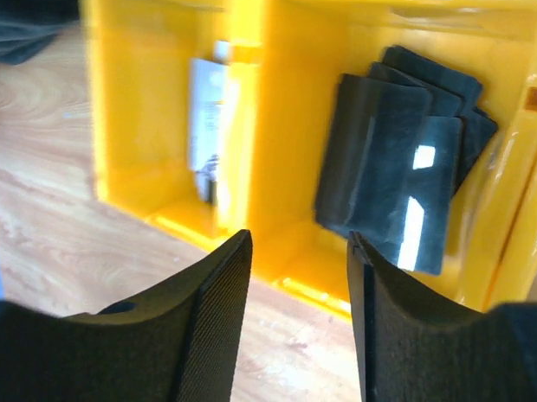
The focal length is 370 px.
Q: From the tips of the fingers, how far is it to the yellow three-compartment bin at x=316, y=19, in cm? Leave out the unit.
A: 10.7
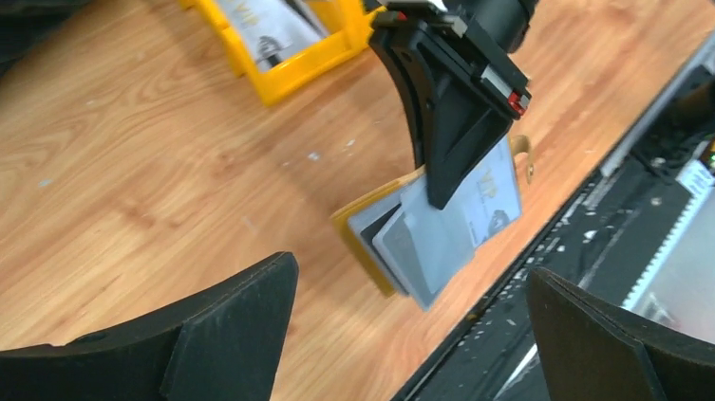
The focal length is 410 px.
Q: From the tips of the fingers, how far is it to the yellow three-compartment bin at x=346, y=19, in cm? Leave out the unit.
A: 33.1
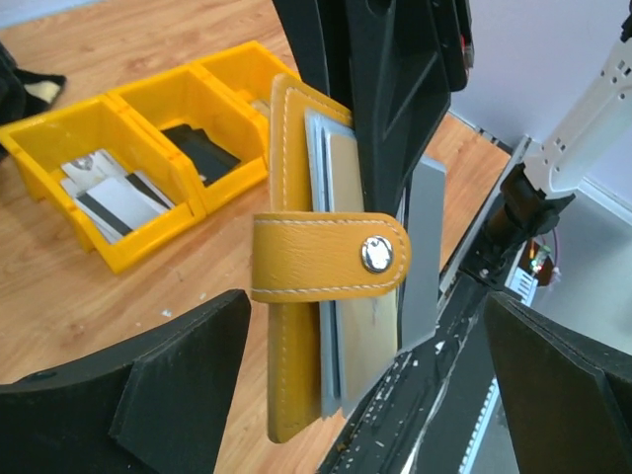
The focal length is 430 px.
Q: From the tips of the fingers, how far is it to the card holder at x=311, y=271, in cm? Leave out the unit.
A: 5.0
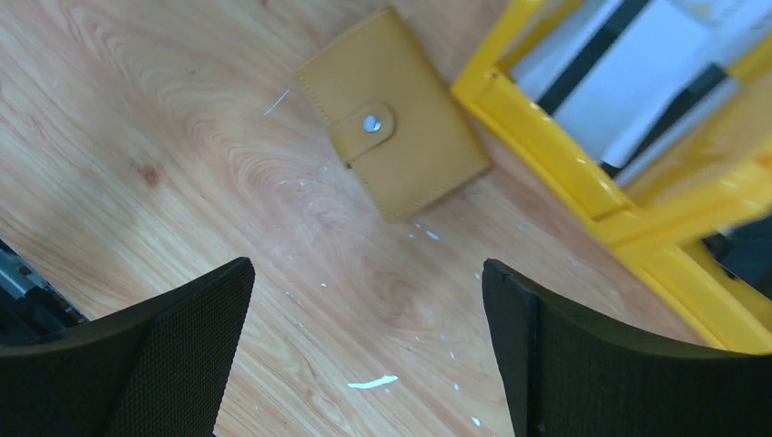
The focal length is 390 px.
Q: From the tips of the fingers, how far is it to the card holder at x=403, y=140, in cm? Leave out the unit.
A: 8.8
